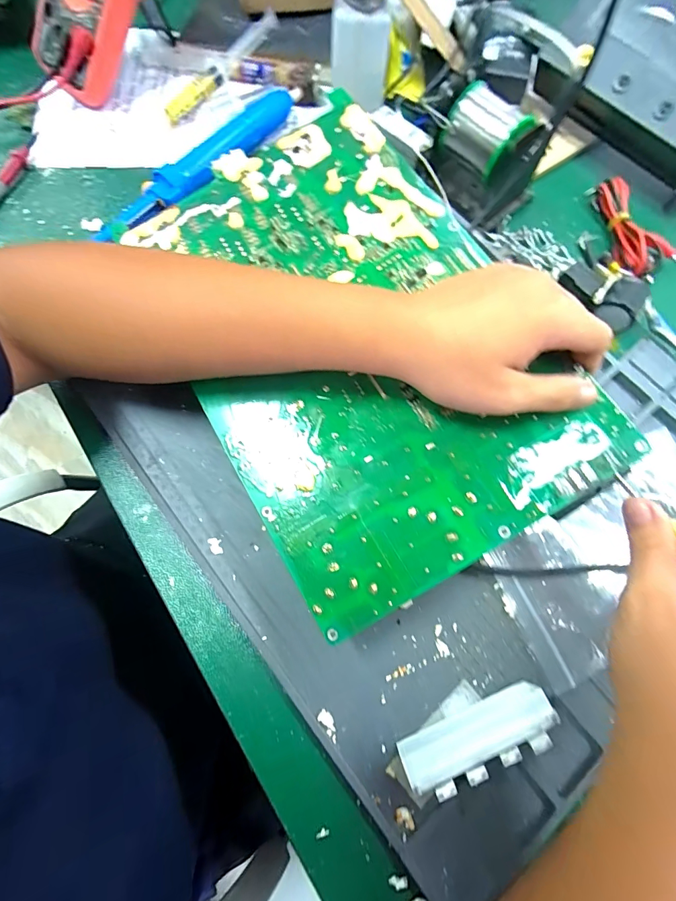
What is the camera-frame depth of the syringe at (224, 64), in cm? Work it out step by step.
Opposite edges: (167, 119), (277, 19)
Actual span across the line of sight ≈ 15.3 cm
Span in pixels = √((277 - 167)² + (119 - 19)²) = 149 px
Focal length ≈ 370 px
Depth = focal length × actual span / span in pixels = 370 × 15.3 / 149 = 38.0 cm
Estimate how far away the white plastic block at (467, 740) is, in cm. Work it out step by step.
Opposite edges: (405, 777), (551, 704)
Actual span across the line of sight ≈ 9.5 cm
Span in pixels = √((551 - 405)² + (777 - 704)²) = 163 px
Depth = focal length × actual span / span in pixels = 370 × 9.5 / 163 = 21.6 cm
